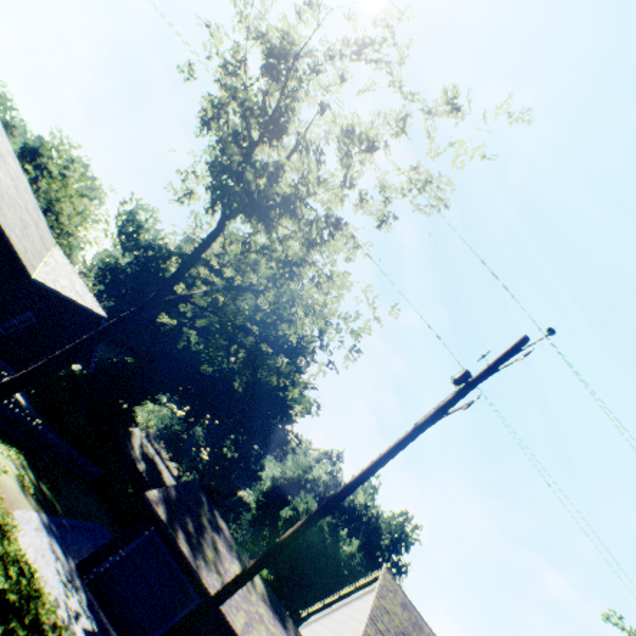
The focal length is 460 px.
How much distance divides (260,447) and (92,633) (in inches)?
2557

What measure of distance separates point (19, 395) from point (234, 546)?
63.2 ft

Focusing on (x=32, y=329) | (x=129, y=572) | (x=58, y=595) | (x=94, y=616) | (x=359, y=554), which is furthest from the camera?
(x=359, y=554)

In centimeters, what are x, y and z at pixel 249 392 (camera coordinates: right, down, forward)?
(-797, 887, 5277)

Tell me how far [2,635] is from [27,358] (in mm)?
20383

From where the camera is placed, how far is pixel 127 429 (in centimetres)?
4424

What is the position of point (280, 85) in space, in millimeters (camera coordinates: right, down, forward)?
(-1382, -8566, 17992)

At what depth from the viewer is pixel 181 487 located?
21384mm

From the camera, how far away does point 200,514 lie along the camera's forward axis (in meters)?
21.1

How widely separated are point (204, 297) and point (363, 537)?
47517 millimetres

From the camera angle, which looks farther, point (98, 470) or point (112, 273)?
point (112, 273)

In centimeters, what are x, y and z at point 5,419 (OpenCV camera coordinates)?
(-1345, 446, 1950)

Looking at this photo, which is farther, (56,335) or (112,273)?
(112,273)

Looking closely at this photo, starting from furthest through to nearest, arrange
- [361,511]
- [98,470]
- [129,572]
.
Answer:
[361,511], [98,470], [129,572]

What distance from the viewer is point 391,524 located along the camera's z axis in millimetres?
59184

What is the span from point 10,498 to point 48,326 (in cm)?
1210

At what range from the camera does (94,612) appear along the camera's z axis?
15.5 m

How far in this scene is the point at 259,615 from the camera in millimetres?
18966

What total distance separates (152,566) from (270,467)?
49580 millimetres

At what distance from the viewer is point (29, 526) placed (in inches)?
593

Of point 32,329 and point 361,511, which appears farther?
point 361,511

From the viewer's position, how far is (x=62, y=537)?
18.0m

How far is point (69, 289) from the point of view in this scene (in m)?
24.0
